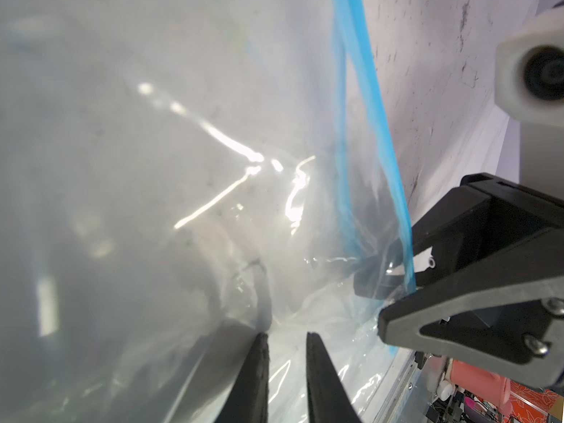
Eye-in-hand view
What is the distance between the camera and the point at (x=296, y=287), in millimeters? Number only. 104
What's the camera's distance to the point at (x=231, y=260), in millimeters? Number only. 78
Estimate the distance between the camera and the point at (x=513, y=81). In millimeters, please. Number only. 91
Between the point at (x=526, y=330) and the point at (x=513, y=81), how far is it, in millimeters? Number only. 98
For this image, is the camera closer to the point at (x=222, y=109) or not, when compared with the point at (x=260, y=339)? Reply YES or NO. YES.
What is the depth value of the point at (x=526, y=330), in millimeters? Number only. 102
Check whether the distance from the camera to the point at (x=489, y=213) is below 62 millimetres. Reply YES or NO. NO.
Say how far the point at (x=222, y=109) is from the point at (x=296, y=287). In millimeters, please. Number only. 72
